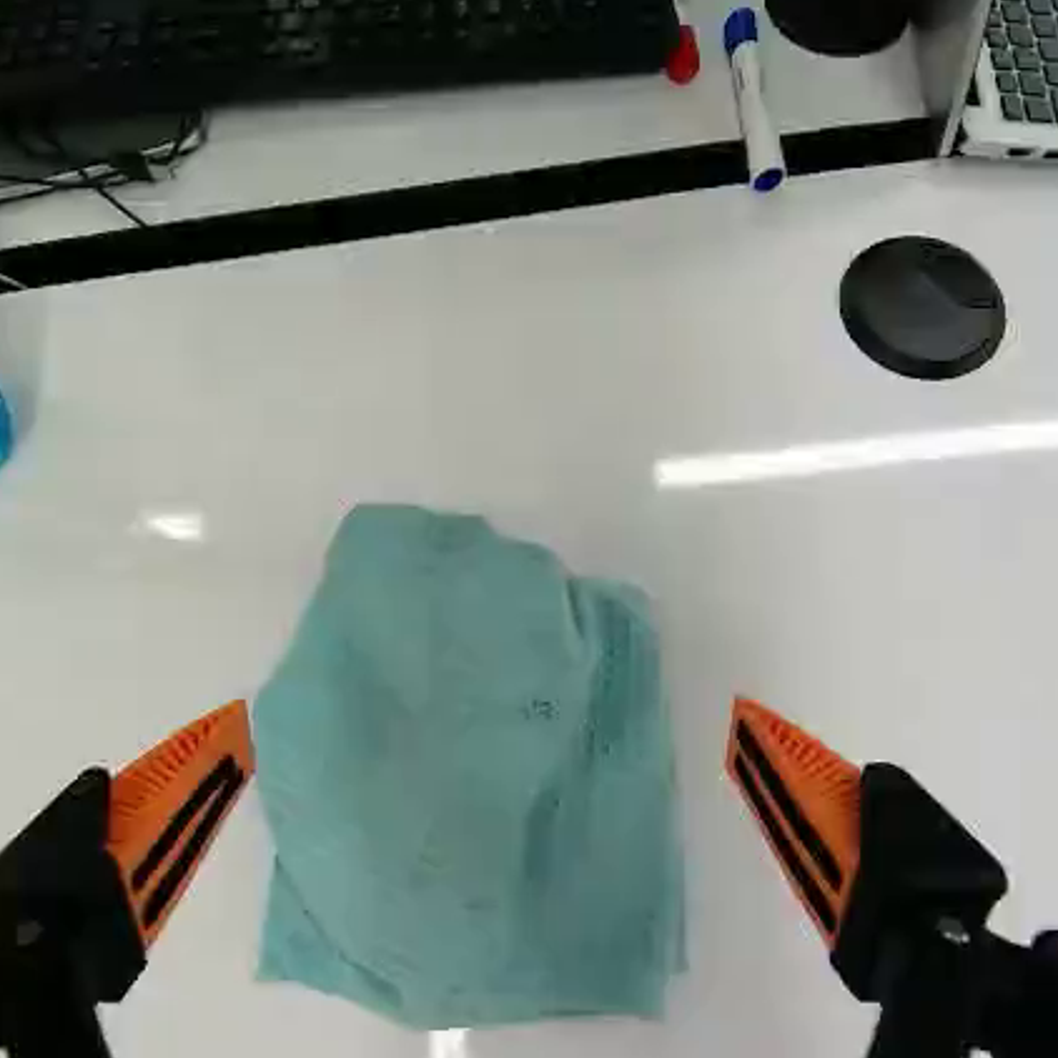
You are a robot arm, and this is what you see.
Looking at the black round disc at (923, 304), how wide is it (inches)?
3.6

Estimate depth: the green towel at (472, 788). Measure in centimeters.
25.7

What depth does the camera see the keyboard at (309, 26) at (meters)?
0.348

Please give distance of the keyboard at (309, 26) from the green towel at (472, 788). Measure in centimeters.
43.9

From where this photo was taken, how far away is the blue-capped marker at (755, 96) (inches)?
13.5

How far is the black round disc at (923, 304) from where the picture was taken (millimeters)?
331

